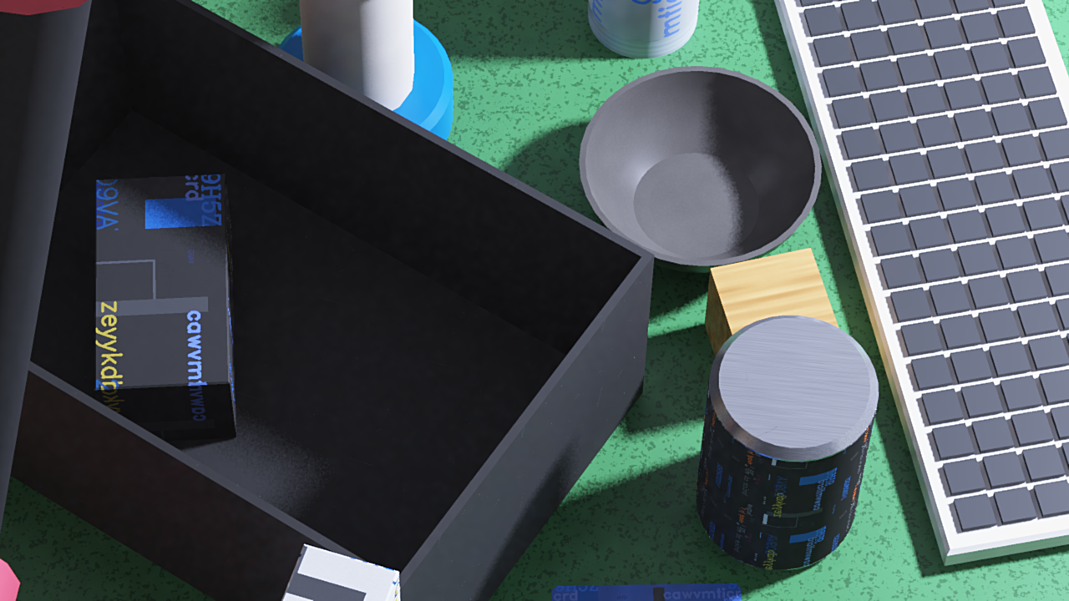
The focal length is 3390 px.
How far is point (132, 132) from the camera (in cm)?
166.9
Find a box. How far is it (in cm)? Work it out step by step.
Location: (165, 305)
Edges: (94, 310), (232, 307)
Span in pixels = √((232 − 94)² + (310 − 307)²) = 138 px
Actual span ≈ 6.3 cm
Depth = focal length × actual span / span in pixels = 3390 × 6.3 / 138 = 154.8 cm
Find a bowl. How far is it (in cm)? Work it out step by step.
Location: (700, 167)
Edges: (608, 98), (792, 233)
Span in pixels = √((792 − 608)² + (233 − 98)²) = 228 px
Actual span ≈ 11.2 cm
Depth = focal length × actual span / span in pixels = 3390 × 11.2 / 228 = 166.5 cm
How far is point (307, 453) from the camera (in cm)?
157.4
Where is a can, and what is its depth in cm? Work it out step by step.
Location: (785, 441)
Edges: (703, 429), (866, 456)
Span in pixels = √((866 − 703)² + (456 − 429)²) = 165 px
Actual span ≈ 7.2 cm
Depth = focal length × actual span / span in pixels = 3390 × 7.2 / 165 = 147.9 cm
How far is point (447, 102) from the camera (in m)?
1.646
